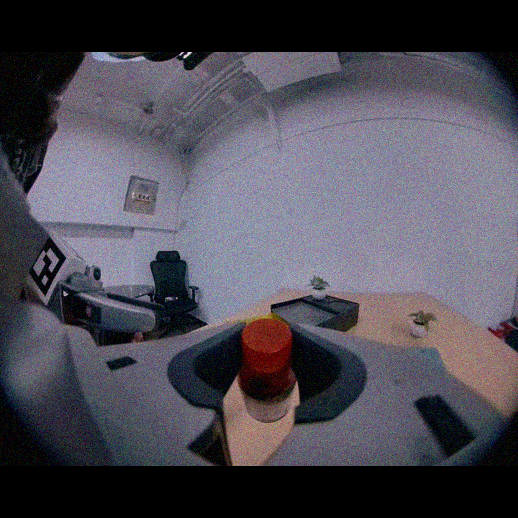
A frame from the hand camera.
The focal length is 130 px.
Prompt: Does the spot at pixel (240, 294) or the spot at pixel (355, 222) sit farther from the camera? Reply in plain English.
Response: Checking the spot at pixel (240, 294) against the spot at pixel (355, 222), the farther from the camera turns out to be the spot at pixel (240, 294).

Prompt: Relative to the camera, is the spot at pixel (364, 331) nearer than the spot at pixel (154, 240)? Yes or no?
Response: yes

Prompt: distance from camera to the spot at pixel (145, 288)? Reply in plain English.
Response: Seen from the camera, the spot at pixel (145, 288) lies at a depth of 1.17m.

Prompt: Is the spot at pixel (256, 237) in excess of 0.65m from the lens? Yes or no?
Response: yes

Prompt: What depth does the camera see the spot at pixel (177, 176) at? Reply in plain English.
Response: The range from the camera to the spot at pixel (177, 176) is 1.92m.

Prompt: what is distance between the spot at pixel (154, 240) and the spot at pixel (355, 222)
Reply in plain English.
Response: Between the spot at pixel (154, 240) and the spot at pixel (355, 222), the distance is 2.45m.

